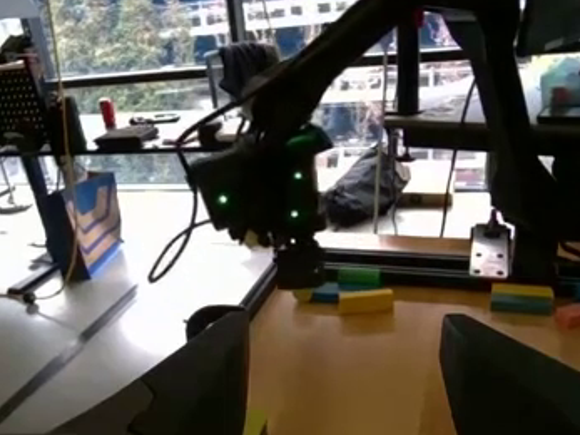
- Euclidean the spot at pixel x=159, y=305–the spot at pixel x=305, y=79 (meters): 2.22
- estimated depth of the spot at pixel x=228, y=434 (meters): 0.08
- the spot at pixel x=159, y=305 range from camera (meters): 2.60
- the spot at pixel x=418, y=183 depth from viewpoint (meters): 3.37
